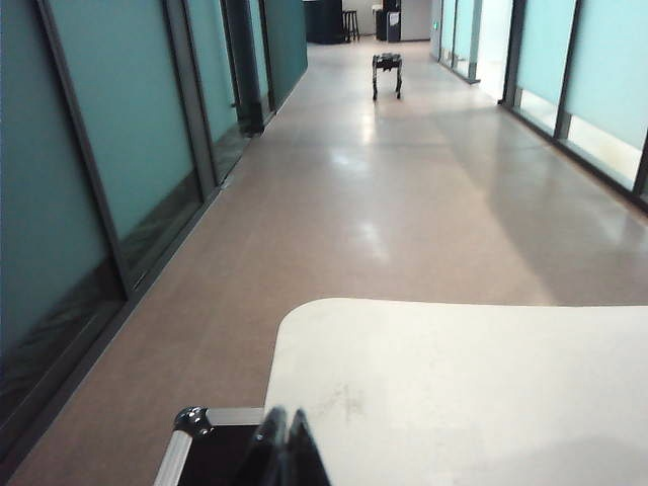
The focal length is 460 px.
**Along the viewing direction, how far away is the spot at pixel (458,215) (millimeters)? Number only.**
2343

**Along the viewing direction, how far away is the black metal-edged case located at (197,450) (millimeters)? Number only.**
539

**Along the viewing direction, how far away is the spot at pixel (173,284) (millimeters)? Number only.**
1909

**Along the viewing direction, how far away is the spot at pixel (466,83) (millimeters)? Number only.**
5291

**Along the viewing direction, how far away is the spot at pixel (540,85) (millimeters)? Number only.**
3435

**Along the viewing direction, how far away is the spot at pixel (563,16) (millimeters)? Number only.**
2996

